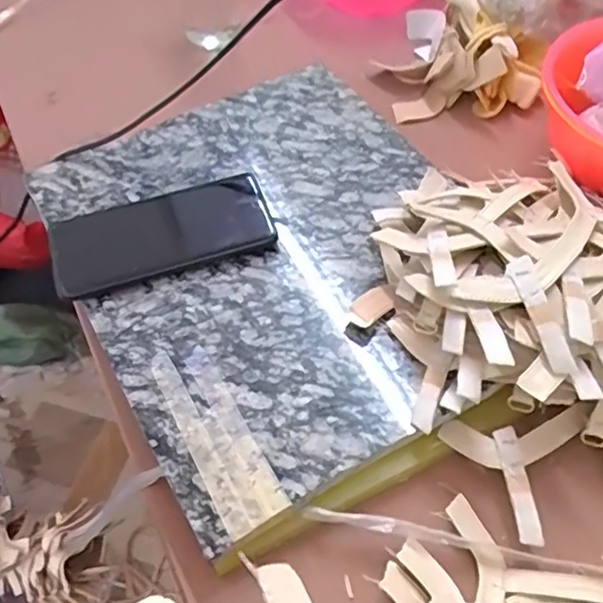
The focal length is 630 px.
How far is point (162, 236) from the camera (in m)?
0.466
